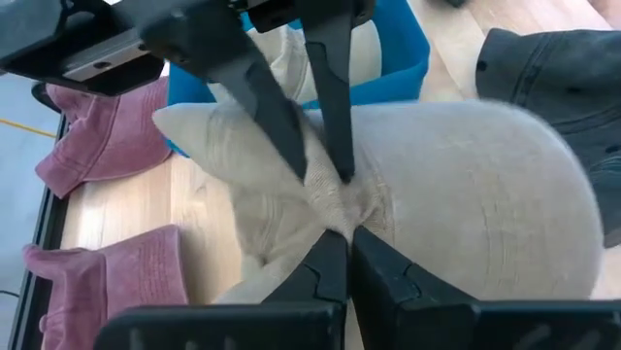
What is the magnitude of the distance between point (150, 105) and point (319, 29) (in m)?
0.328

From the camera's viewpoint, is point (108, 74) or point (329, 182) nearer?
point (329, 182)

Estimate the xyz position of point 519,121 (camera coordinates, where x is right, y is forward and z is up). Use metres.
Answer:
(0.088, 0.133, 0.024)

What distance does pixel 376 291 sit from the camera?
71 mm

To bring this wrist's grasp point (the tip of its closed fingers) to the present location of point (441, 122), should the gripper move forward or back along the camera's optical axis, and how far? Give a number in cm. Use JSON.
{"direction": "forward", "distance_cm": 2.5}

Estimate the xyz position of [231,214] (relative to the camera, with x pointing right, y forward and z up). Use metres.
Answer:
(-0.084, 0.324, -0.037)

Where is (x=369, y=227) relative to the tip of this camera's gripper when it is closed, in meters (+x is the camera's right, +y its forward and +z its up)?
(0.010, 0.004, 0.002)

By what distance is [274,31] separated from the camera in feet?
1.027

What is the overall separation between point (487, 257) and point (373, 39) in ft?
0.829

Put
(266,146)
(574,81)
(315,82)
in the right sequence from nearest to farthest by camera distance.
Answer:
1. (315,82)
2. (266,146)
3. (574,81)

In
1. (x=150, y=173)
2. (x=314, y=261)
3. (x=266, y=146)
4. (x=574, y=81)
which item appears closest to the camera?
(x=314, y=261)

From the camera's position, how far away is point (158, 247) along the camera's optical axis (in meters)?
0.288

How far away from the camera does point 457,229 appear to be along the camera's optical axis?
0.117 m

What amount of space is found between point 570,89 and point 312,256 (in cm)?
28.2

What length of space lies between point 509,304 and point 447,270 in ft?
0.286

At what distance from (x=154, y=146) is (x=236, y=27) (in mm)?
309

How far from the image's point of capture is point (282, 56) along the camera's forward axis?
30.0cm

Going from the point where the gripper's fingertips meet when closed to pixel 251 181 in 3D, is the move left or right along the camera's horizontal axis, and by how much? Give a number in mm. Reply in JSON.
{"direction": "left", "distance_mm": 36}

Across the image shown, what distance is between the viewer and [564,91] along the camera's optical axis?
25.2 cm

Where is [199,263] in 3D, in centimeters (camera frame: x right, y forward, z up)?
(-11.4, 31.3, -8.5)

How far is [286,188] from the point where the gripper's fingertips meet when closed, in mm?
31

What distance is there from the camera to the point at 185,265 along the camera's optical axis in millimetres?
317

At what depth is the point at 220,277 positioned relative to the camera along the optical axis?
0.301 m

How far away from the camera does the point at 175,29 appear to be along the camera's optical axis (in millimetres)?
98

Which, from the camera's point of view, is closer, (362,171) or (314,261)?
(314,261)

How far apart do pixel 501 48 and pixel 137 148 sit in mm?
385

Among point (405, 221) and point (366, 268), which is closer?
point (366, 268)
